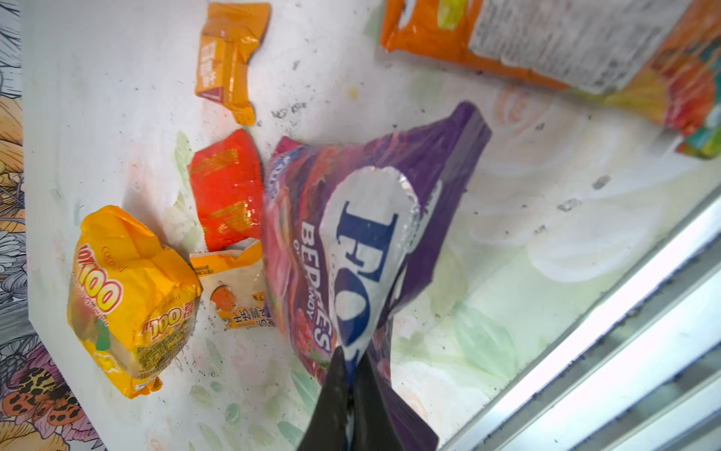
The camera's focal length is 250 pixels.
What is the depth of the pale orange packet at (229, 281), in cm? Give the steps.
True size ≈ 7.0 cm
Endpoints: (225, 250), (237, 328)
Size in the image = √((237 - 225)² + (328 - 250)²) = 79 px
Depth = focal length × true size / size in the image = 250 × 7.0 / 79 = 22.2 cm
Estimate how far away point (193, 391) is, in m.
0.307
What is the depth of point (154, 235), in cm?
26.6
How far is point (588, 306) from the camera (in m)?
0.128
